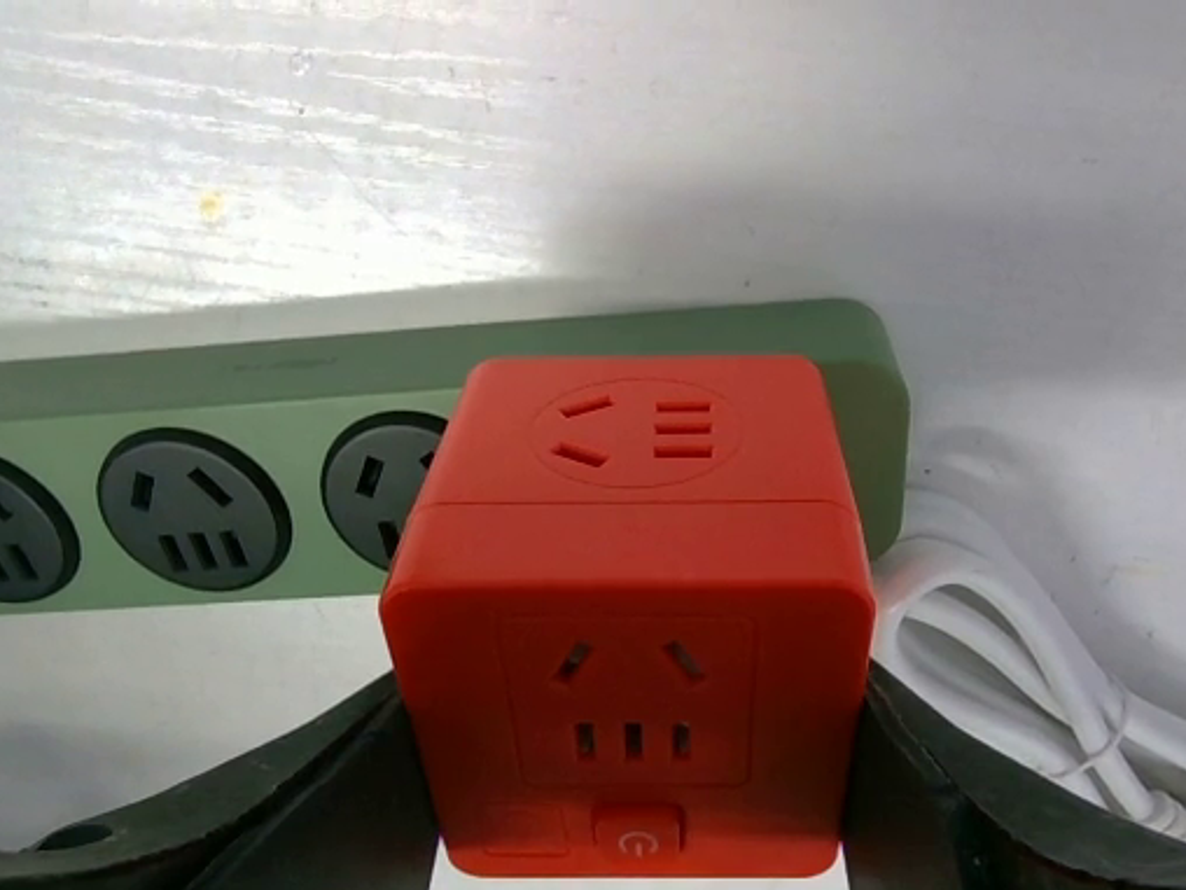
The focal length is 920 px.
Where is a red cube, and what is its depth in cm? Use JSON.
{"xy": [631, 620], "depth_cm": 10.8}
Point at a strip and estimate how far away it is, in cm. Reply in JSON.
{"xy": [187, 480], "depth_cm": 17.0}
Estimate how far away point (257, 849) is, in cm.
7.9
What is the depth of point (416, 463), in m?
0.168
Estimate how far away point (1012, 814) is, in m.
0.082
